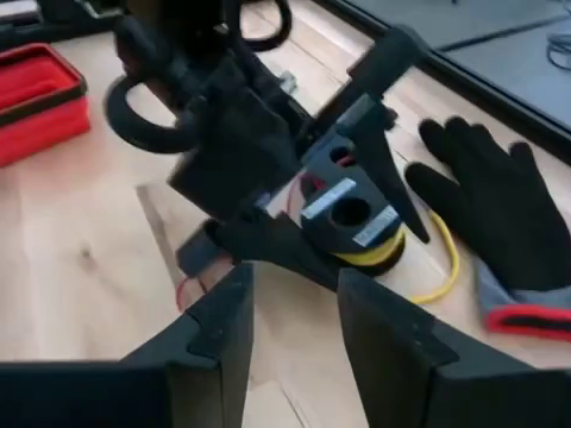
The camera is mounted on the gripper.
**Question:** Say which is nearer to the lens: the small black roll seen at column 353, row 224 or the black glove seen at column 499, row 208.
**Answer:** the small black roll

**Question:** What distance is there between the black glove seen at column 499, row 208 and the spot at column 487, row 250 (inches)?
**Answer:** 1.6 in

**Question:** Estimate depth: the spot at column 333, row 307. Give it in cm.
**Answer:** 25.7 cm

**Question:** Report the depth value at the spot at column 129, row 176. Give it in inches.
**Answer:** 13.2 in

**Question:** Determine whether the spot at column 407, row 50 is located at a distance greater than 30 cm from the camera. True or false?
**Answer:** false

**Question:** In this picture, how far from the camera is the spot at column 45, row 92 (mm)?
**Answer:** 405 mm

